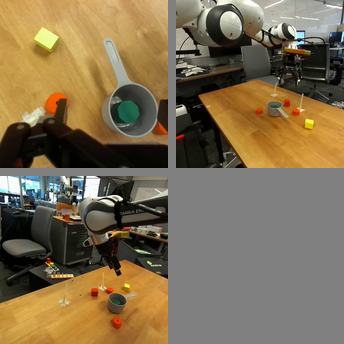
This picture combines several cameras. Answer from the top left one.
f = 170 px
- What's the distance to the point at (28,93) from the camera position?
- Depth: 0.300 m.
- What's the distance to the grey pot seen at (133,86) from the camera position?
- Depth: 0.289 m.
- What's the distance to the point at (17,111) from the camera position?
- Depth: 0.290 m.
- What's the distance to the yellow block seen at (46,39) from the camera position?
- Depth: 0.298 m.
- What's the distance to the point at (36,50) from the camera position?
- Depth: 0.319 m.
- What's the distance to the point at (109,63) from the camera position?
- Depth: 0.347 m.
